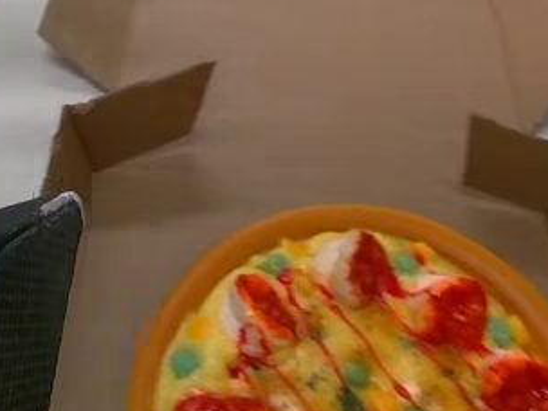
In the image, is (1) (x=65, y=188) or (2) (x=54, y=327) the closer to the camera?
(2) (x=54, y=327)

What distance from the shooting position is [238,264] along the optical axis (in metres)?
0.281

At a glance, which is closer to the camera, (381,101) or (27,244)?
(27,244)

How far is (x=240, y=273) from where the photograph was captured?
10.88 inches

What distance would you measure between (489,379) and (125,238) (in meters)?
0.153

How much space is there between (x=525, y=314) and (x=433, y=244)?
0.044m

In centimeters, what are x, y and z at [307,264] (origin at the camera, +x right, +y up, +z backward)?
(1.3, -2.3, -28.1)

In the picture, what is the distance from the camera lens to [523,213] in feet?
1.082

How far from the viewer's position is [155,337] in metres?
0.259

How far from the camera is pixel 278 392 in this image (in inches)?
9.81

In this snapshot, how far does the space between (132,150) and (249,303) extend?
9.6 centimetres

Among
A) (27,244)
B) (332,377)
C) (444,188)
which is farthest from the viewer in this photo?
(444,188)

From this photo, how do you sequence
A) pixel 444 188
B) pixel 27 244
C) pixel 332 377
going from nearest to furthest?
pixel 27 244 < pixel 332 377 < pixel 444 188

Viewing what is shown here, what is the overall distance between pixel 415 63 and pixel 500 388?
0.188 metres

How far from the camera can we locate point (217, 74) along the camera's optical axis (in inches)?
14.00

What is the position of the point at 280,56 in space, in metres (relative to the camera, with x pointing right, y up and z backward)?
(0.003, 0.078, -0.368)

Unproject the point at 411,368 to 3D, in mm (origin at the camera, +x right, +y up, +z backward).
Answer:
(50, -58, -260)

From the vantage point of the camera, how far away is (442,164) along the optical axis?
1.127 ft

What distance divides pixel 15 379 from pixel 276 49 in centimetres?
31.3

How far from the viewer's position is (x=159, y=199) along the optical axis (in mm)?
311

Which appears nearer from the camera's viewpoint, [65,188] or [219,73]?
[65,188]

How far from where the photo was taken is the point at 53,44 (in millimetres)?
338

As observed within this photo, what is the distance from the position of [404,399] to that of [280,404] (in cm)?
4.4
